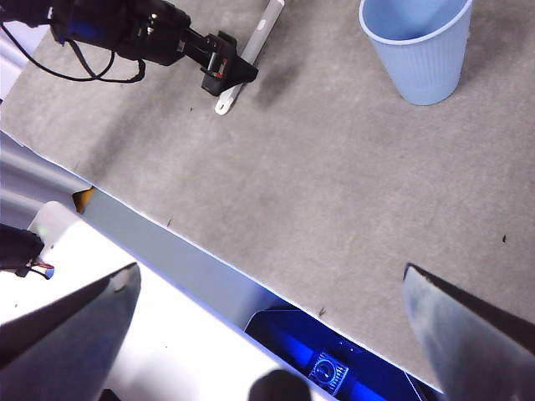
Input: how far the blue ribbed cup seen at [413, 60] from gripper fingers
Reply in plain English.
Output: From the end effector fingertips to the blue ribbed cup seen at [413, 60] it is 9.3 inches.
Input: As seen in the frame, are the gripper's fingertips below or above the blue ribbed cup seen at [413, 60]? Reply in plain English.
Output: The gripper's fingertips appear below the blue ribbed cup seen at [413, 60] in the frame.
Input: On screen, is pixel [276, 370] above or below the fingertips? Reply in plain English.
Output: In the photo, pixel [276, 370] is below the fingertips.
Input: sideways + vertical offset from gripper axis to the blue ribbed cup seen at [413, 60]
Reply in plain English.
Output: To line the gripper up with the blue ribbed cup seen at [413, 60] in its own frame, it should move 4.3 inches to the right and 2.6 inches up.
